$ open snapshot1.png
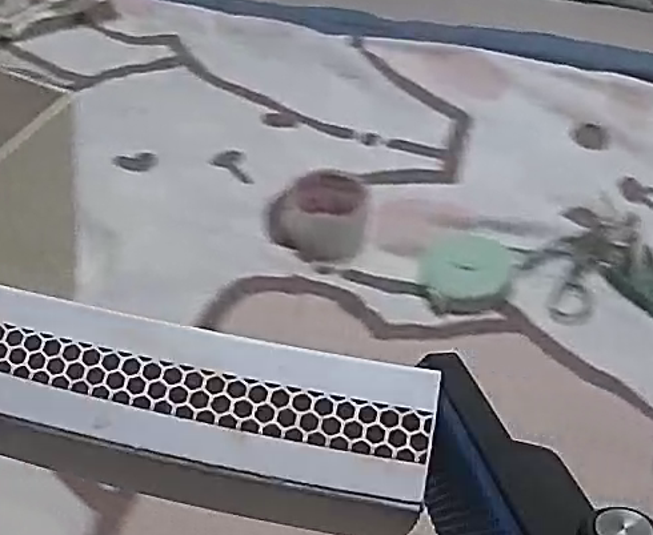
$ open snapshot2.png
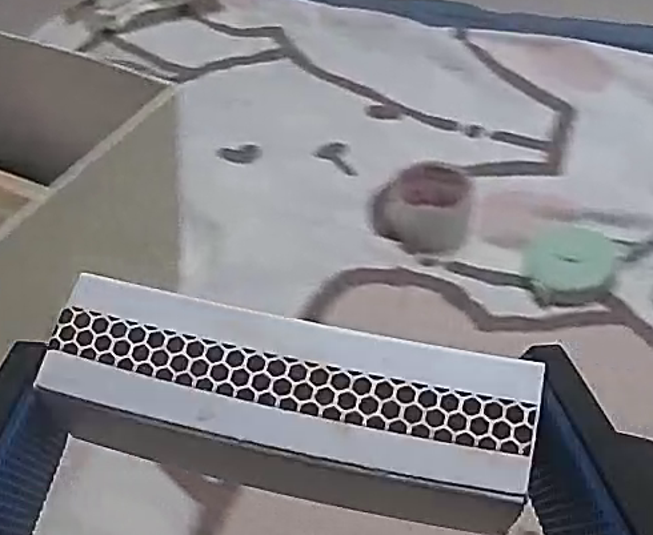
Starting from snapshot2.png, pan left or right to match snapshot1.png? right
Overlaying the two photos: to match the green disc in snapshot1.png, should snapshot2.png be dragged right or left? left
